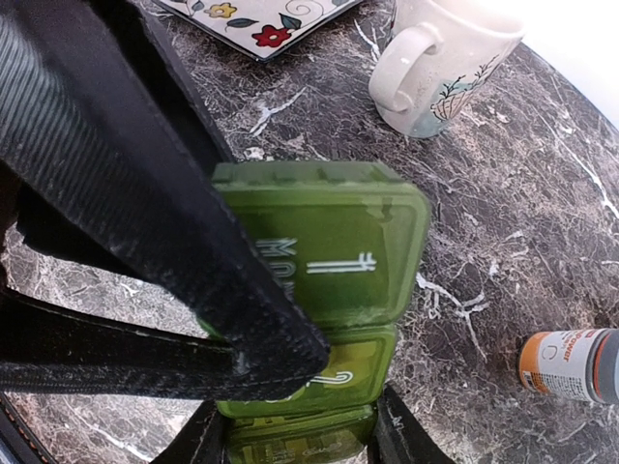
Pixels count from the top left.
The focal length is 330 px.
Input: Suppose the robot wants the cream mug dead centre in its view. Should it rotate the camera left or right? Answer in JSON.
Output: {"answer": "right"}
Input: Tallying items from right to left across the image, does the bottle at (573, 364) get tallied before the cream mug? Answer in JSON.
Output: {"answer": "yes"}
